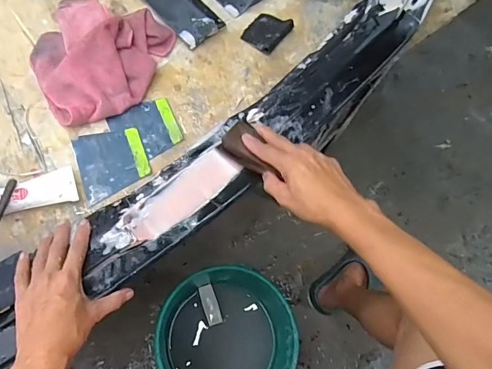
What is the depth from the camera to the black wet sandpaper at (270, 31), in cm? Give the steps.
Edges: (291, 19), (260, 52)
True span across the view ~ 7.6 cm
Span in the image = sqrt((291 - 260)**2 + (52 - 19)**2) = 45 px
Focal length ~ 400 px
Distance = focal length * true span / span in the image = 400 * 7.6 / 45 = 67.6 cm
